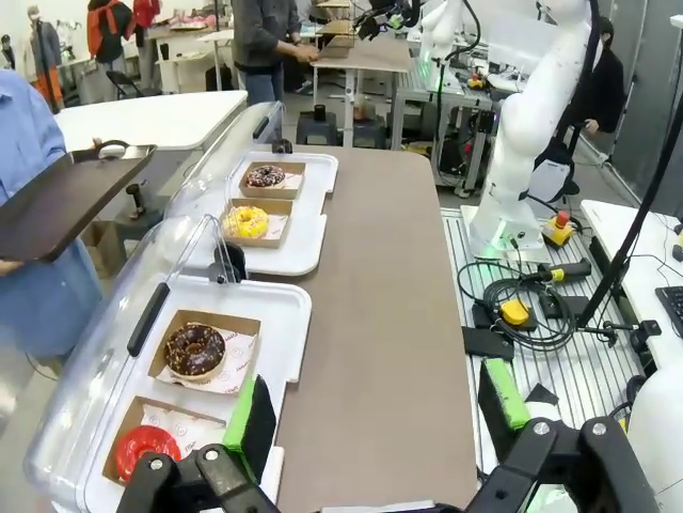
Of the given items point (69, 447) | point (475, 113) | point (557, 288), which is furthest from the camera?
point (475, 113)

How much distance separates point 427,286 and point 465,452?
0.310 meters

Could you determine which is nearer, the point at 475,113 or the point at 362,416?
the point at 362,416

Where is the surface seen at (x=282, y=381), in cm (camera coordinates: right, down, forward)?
(-8.1, 16.6, 51.9)

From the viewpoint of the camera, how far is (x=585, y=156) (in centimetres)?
323.5

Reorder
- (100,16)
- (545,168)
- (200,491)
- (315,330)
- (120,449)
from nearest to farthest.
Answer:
(200,491), (120,449), (315,330), (545,168), (100,16)

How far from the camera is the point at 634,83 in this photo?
2.356 metres

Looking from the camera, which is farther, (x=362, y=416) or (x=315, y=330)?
(x=315, y=330)

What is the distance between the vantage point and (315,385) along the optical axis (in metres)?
0.532

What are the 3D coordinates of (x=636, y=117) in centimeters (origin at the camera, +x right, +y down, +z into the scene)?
(251.3, -122.9, 243.0)

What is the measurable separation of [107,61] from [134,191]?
301.7 centimetres

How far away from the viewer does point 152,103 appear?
4.902 ft

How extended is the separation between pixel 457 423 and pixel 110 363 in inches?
17.45

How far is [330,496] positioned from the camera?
0.413 m

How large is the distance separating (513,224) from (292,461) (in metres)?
0.793

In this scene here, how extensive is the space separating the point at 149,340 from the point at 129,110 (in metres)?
1.339

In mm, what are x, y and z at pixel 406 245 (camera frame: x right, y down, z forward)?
(132, -34, 771)

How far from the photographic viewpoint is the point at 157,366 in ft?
1.667

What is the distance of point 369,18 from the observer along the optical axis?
0.795 m

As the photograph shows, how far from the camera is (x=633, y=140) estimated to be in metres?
2.533

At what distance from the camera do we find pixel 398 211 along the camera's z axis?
2.819 ft

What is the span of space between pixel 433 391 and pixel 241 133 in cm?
58.0

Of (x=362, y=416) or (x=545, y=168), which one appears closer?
(x=362, y=416)
